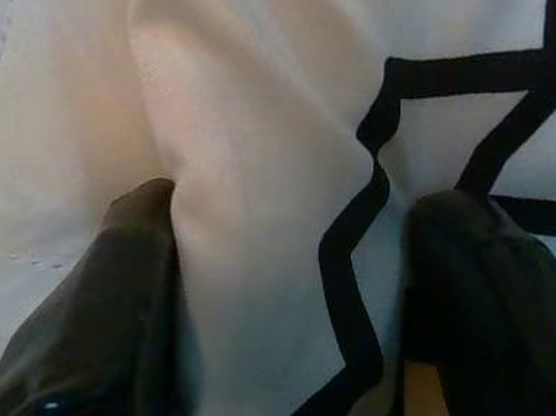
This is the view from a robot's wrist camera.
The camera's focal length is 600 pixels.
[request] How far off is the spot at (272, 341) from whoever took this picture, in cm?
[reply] 7.8
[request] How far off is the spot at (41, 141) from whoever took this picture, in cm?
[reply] 9.0
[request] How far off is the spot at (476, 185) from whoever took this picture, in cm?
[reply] 10.0
